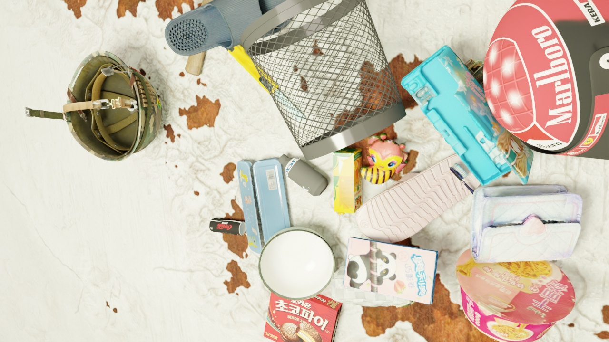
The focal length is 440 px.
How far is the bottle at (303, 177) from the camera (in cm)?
88.0
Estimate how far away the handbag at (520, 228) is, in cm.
71.5
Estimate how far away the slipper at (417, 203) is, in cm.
79.5
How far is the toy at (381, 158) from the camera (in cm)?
81.1
